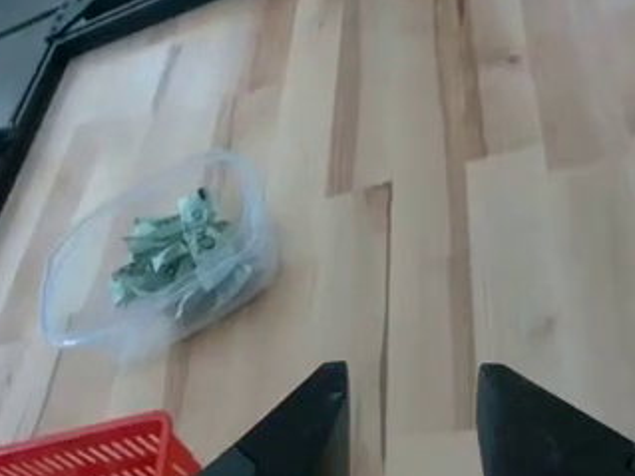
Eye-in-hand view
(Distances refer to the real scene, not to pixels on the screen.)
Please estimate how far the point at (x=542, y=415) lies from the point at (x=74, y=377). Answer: Best guess: 373 millimetres.
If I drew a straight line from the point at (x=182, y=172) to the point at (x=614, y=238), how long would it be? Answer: roughly 303 millimetres
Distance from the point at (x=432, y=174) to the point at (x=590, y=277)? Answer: Just about 113 millimetres.
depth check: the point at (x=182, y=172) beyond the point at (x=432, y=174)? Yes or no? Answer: Yes
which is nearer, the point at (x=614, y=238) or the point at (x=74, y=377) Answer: The point at (x=614, y=238) is the nearer one.
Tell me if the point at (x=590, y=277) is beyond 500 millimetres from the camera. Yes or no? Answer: No
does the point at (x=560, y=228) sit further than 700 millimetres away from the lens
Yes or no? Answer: No
